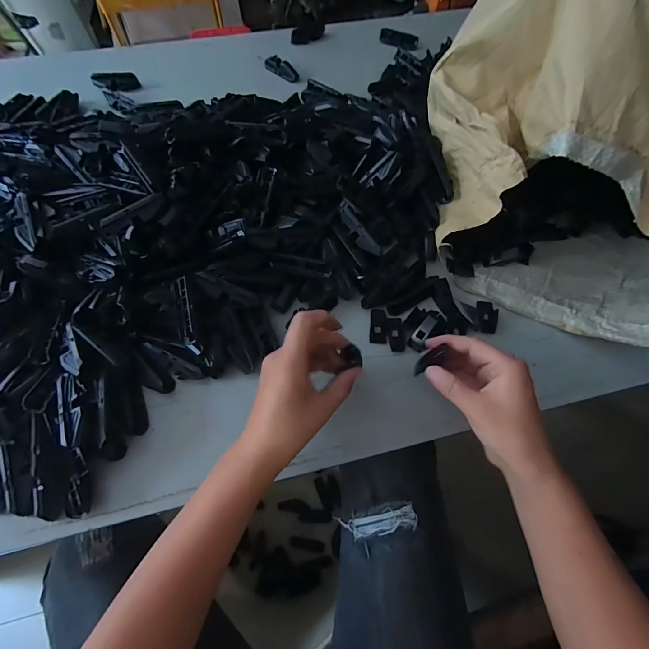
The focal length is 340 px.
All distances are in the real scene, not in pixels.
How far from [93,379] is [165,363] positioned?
0.06 metres

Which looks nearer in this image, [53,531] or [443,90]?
[53,531]

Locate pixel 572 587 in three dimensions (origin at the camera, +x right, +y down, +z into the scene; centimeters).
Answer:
(18.8, 19.9, 25.7)

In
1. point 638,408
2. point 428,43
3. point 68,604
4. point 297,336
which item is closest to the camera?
point 297,336

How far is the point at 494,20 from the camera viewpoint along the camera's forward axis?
0.35 m

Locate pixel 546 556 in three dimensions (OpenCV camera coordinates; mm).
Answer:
(175, 183, 267)

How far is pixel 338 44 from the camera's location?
0.66 metres

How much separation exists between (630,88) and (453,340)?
249mm

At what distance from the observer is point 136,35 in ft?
4.60

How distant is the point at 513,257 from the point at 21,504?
0.56 metres

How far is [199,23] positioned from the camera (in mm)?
1432

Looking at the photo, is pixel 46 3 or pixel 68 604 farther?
pixel 46 3

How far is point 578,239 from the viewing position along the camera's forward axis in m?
0.45

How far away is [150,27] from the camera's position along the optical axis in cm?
140.2

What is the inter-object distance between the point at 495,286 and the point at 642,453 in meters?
0.88

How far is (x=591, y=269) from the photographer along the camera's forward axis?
16.72 inches

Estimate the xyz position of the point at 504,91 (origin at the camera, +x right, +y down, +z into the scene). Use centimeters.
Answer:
(21.1, -27.3, 39.7)

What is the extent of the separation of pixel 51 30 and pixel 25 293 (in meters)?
1.85

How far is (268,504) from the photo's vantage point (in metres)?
0.77

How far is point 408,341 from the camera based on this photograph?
37.8 cm

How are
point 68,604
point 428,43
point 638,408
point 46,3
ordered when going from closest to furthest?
point 68,604 < point 428,43 < point 638,408 < point 46,3

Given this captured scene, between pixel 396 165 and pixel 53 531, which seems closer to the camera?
pixel 53 531

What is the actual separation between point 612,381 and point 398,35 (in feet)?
2.29
